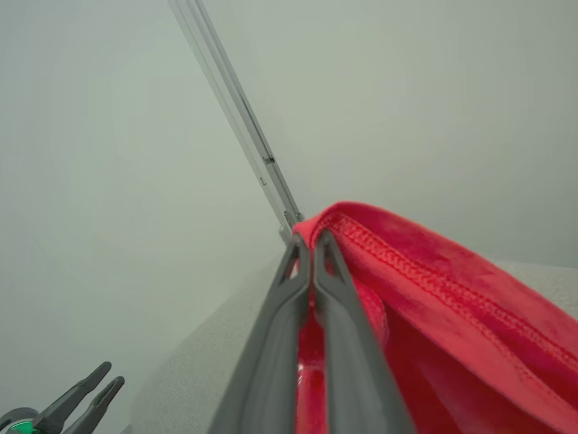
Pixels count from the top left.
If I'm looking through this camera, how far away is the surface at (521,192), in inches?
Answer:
25.3 inches
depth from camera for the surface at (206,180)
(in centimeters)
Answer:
99.1 centimeters
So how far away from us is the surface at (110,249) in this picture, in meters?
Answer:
0.813 meters
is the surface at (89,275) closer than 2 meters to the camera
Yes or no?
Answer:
yes
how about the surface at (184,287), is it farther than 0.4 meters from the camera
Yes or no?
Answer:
yes
